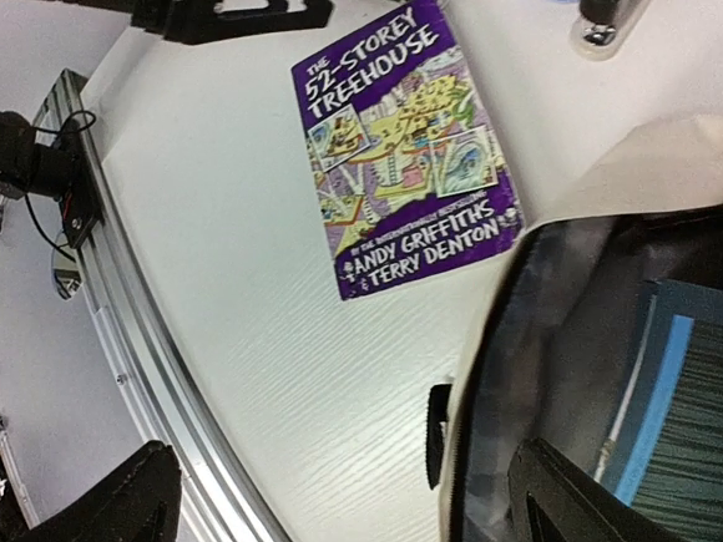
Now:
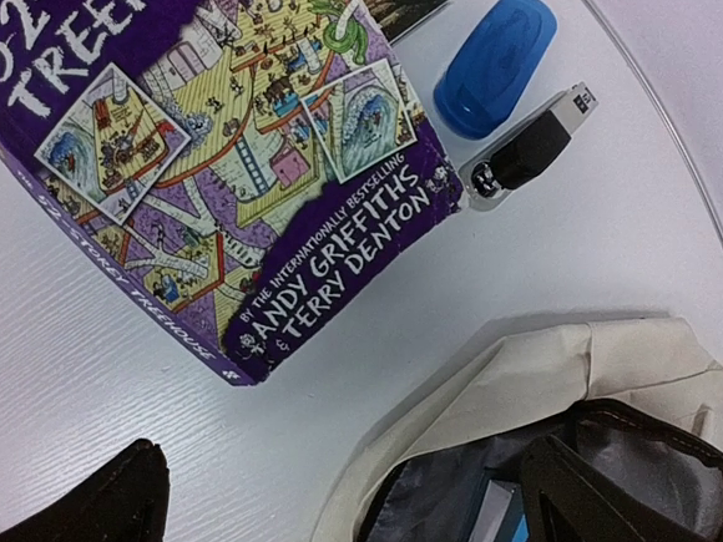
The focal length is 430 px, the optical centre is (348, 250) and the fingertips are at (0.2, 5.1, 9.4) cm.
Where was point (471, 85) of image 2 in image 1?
out of view
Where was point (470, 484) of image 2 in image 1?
[630, 294]
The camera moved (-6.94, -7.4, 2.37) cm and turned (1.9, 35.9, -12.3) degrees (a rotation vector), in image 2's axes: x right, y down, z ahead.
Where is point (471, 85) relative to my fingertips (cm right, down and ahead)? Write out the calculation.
Same point in image 1: out of view, so can't triangulate
Depth ≈ 27.2 cm
Right of the camera ≈ 8.4 cm
Down from the camera ≈ -11.3 cm
Offset = (right, down, depth) - fingertips = (8.4, -11.3, 27.2) - (0.2, 5.1, 9.4) = (8.2, -16.4, 17.8) cm
Between the fingers? no
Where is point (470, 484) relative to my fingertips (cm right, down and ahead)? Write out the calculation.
Same point in image 1: (630, 294)
Lens distortion: too large to triangulate
Depth ≈ 21.6 cm
Right of the camera ≈ 7.0 cm
Down from the camera ≈ 13.5 cm
Offset = (right, down, depth) - fingertips = (7.0, 13.5, 21.6) - (0.2, 5.1, 9.4) = (6.8, 8.4, 12.2) cm
Between the fingers? no
